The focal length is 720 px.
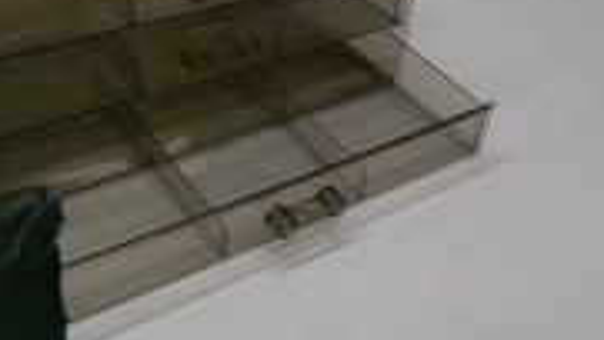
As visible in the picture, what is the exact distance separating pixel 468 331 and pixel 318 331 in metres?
0.06

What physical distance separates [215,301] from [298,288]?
0.03 m

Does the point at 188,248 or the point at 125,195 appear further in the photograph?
the point at 125,195

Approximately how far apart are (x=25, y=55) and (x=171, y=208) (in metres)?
0.09

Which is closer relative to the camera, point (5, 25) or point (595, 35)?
point (5, 25)

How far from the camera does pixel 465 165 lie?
0.35 meters

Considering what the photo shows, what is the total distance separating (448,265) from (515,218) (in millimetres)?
48

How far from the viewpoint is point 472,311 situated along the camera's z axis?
27.9cm

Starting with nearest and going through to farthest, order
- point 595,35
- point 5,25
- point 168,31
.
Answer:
point 5,25, point 168,31, point 595,35

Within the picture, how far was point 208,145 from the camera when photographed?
346 mm

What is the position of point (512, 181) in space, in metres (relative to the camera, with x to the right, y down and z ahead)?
(0.102, 0.006, 0.346)

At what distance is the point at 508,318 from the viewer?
0.28 m

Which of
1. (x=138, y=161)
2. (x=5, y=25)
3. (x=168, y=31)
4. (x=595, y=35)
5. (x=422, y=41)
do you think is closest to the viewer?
(x=5, y=25)

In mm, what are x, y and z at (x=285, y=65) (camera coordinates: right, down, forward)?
(-8, -50, 355)

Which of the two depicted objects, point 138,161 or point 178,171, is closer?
point 178,171

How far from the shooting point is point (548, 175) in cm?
35.2

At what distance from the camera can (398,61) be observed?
38.4cm

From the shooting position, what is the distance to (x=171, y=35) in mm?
300

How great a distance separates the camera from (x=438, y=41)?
1.472 feet

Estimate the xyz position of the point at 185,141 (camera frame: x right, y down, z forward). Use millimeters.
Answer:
(-54, -13, 340)

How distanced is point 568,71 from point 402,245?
0.20 metres

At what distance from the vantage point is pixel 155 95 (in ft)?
1.02
